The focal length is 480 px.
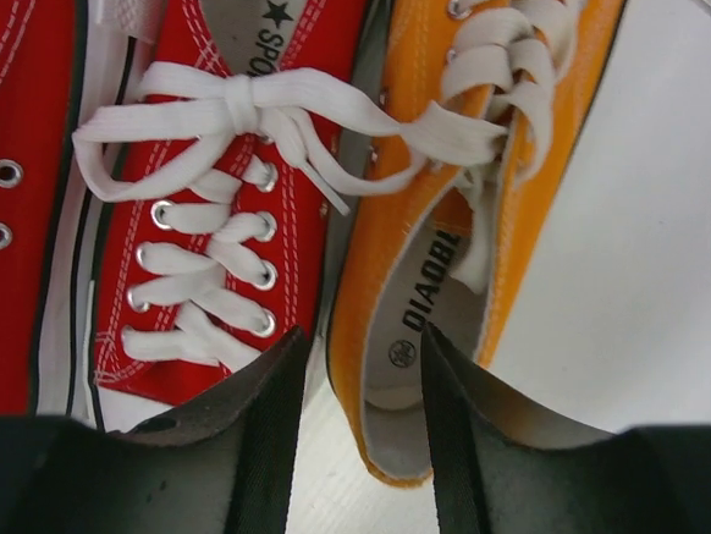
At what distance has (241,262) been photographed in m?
0.152

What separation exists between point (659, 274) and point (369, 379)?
0.468ft

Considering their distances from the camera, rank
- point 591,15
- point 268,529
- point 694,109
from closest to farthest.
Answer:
point 268,529, point 591,15, point 694,109

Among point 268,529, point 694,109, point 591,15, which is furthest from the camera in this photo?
point 694,109

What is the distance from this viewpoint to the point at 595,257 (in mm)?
205

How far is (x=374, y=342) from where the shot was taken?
6.14 inches

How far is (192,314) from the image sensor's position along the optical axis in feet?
0.514

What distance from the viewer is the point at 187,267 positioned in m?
0.152

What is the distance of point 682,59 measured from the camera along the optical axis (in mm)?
195

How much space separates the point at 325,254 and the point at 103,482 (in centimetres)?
12.4

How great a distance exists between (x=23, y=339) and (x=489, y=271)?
151 mm

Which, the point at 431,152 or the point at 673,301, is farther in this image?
the point at 673,301

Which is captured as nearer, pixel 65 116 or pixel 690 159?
pixel 65 116

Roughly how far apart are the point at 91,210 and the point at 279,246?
0.212 ft

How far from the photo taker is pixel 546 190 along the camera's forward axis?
15.6 cm

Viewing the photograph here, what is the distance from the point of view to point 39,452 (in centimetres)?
3.4

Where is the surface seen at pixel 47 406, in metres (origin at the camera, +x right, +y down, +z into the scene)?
(-0.110, 0.050, 0.170)

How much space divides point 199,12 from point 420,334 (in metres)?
0.114

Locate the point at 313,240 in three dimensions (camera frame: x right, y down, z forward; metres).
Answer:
(-0.013, -0.009, 0.155)

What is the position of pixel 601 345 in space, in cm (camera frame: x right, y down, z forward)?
(11.0, 3.5, 21.1)

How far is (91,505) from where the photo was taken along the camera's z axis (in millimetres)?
40

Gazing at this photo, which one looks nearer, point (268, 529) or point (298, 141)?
point (268, 529)
